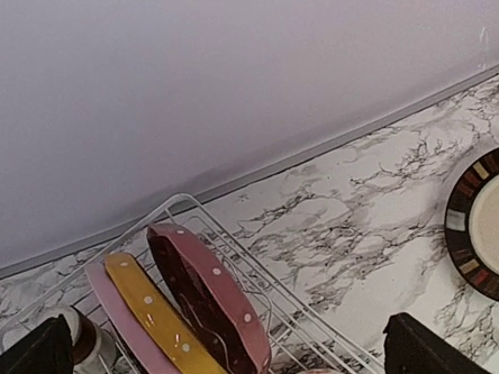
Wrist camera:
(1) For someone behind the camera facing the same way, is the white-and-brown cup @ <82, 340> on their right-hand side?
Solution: No
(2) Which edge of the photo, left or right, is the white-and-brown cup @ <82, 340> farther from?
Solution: Right
